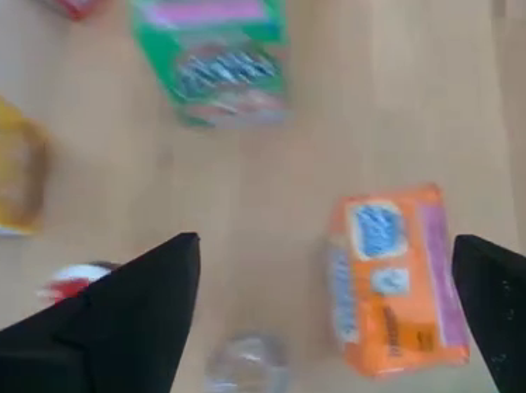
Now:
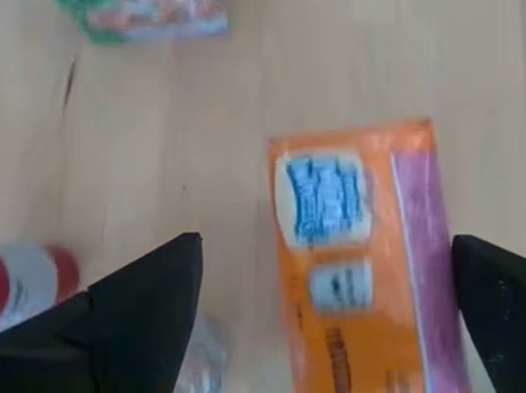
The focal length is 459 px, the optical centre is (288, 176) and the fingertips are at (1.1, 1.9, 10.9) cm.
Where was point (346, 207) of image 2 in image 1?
[392, 235]
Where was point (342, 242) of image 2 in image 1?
[390, 254]
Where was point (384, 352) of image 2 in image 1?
[416, 321]
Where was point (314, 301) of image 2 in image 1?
[374, 289]
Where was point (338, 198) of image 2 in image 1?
[386, 230]
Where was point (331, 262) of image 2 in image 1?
[384, 266]
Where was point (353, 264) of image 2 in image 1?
[397, 268]
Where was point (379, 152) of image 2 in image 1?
[409, 204]
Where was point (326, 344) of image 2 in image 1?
[383, 315]
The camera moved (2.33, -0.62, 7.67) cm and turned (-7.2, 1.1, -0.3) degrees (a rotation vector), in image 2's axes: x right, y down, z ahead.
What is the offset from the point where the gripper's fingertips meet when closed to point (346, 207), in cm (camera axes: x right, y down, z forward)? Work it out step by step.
Match in image 1: (392, 235)
Lens distortion: small
Corrected for the turn = (392, 235) rotated by (7.2, -1.1, 0.3) degrees = (382, 177)
Shift in x = 382 - 346 = 36 px
Pixels from centre = 382 - 288 = 94 px
Depth = (focal length × move right - pixels from centre × move ahead) / shift = (459 × 2.33 - 94 × 7.67) / 36 = (1069.47 - 720.98) / 36 = 348.49 / 36 = 9.7 cm
Right of the camera = (x - centre x) × depth / focal length = (346 - 288) × 9.7 / 459 = 1.2 cm
Down from the camera = (y - centre y) × depth / focal length = (207 - 176) × 9.7 / 459 = 0.7 cm
Offset = (right, down, depth) - fingertips = (1.2, 0.7, 9.7) - (1.1, 1.9, 10.9) = (0.1, -1.2, -1.2) cm
Would closing now pinch that exact spot? maybe
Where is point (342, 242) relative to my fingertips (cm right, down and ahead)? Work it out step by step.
Match in image 1: (390, 254)
Lens distortion: small
Corrected for the turn = (390, 254) rotated by (7.2, -1.1, 0.3) degrees = (379, 196)
Shift in y = 196 - 242 = -46 px
Pixels from centre = 196 - 176 = 20 px
Depth = (focal length × move down - pixels from centre × move ahead) / shift = (459 × (-0.62) - 20 × 7.67) / (-46) = (-284.58 - 153.4) / (-46) = -437.98 / (-46) = 9.5 cm
Right of the camera = (x - centre x) × depth / focal length = (342 - 288) × 9.5 / 459 = 1.1 cm
Down from the camera = (y - centre y) × depth / focal length = (242 - 176) × 9.5 / 459 = 1.4 cm
Offset = (right, down, depth) - fingertips = (1.1, 1.4, 9.5) - (1.1, 1.9, 10.9) = (0.0, -0.5, -1.4) cm
Would closing now pinch that exact spot? yes
